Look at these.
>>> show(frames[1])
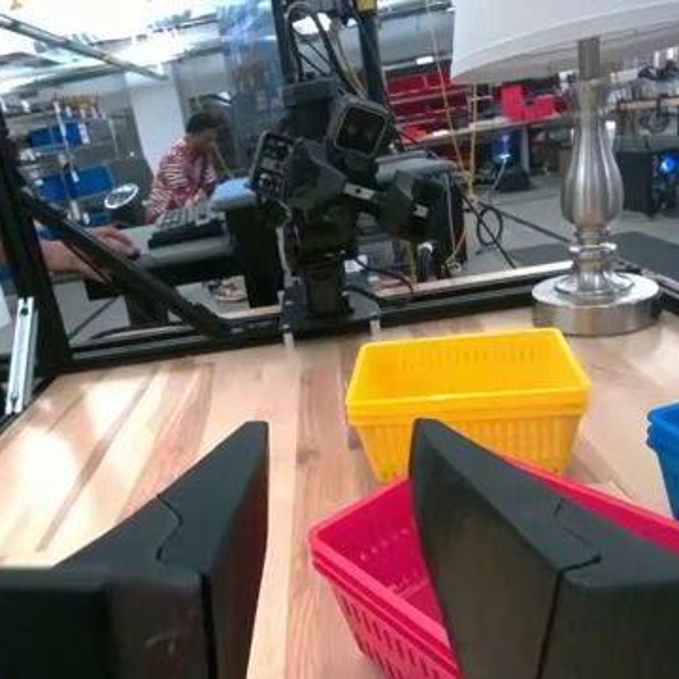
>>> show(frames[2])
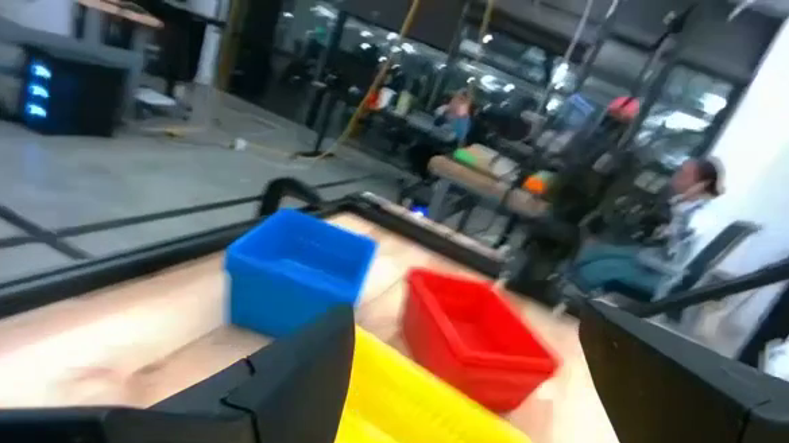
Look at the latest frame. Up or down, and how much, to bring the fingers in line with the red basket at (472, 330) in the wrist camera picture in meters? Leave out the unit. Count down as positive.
0.213
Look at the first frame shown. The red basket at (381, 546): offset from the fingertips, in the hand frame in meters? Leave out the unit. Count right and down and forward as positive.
0.042, 0.153, 0.161
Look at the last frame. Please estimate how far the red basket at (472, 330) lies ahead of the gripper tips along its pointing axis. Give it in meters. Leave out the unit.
0.355
